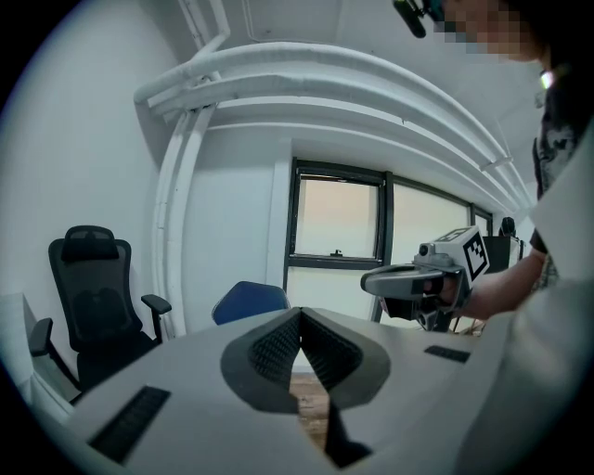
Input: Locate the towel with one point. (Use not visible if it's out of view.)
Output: not visible
